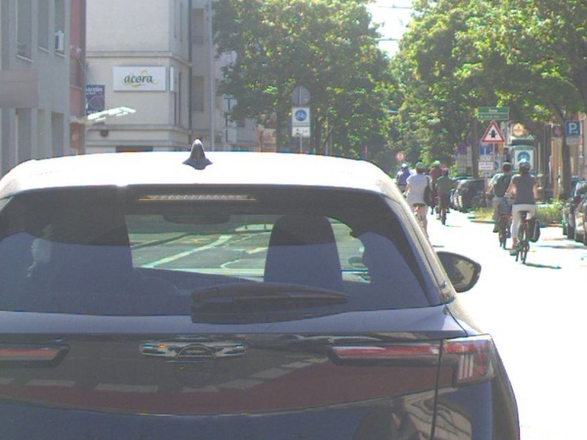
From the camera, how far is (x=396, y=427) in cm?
637

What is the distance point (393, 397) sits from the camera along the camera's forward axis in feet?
21.3

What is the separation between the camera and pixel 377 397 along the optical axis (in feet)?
21.6

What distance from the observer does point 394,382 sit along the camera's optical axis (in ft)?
21.2

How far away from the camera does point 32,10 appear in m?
53.1

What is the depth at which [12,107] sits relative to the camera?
50.2m

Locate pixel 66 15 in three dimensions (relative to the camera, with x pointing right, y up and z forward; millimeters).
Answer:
(-5288, 4751, 59154)

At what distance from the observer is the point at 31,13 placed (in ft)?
174

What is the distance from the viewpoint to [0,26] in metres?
49.7

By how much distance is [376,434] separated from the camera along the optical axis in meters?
6.57
